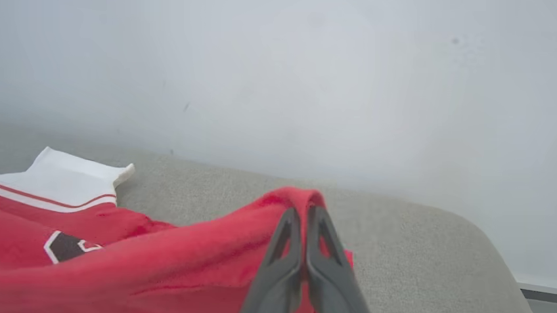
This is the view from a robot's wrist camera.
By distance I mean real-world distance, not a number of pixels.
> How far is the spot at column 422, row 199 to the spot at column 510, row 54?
27.6 cm
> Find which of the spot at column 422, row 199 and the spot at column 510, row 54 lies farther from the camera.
the spot at column 422, row 199
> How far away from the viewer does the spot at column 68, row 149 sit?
45.1 cm
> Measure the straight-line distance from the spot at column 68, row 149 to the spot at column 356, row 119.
41.4 cm
